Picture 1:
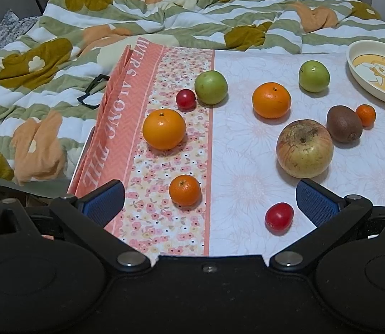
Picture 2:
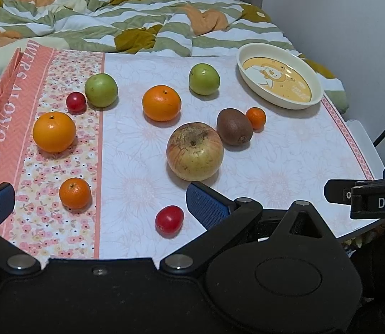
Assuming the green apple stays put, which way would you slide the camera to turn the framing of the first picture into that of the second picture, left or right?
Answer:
right
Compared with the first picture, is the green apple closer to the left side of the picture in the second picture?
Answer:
yes
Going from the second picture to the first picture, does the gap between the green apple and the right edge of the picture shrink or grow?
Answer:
shrink
